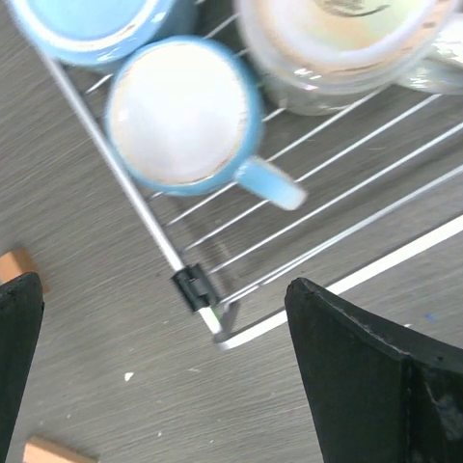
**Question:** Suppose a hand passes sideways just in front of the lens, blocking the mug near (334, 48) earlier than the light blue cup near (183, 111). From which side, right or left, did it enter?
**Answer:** right

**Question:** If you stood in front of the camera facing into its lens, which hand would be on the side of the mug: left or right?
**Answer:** left

